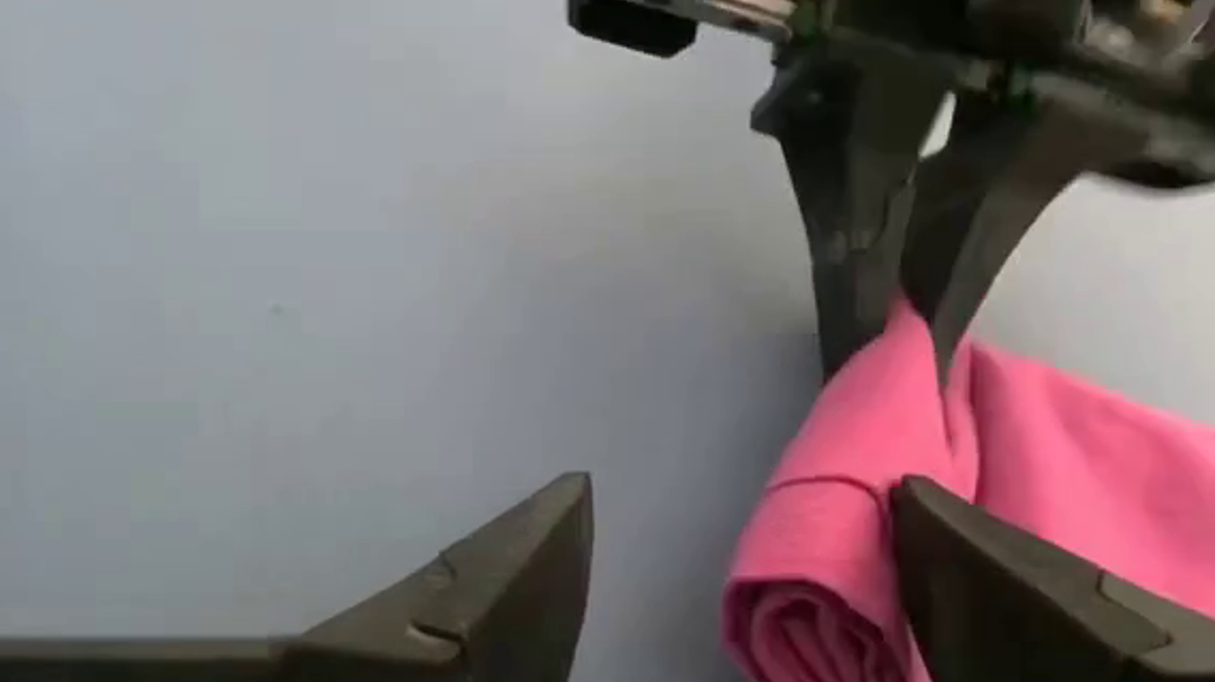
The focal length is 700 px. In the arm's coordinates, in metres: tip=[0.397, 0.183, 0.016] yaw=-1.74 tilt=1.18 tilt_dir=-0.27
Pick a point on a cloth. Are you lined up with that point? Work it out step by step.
Cloth: at (1213, 514)
Where the gripper would land if lowered straight down: (686, 618)
Offset right in the picture ≈ 0.151 m
Offset up in the picture ≈ 0.047 m
Picture right, in the arm's axes = (cos(yaw), sin(yaw)) = (cos(-1.74), sin(-1.74)) = (-0.168, -0.986)
Picture up, in the arm's axes = (-sin(yaw), cos(yaw)) = (0.986, -0.168)
Move = offset right × picture right + offset up × picture up = 0.151 × (-0.168, -0.986) + 0.047 × (0.986, -0.168) = (0.021, -0.157) m
New position = tip + move = (0.397, 0.183) + (0.021, -0.157) = (0.418, 0.026) m
Length of the move = √(0.021² + (-0.157)²) = 0.158 m
Lined up (within 0.02 m)? 0.158 ≥ 0.02, so no
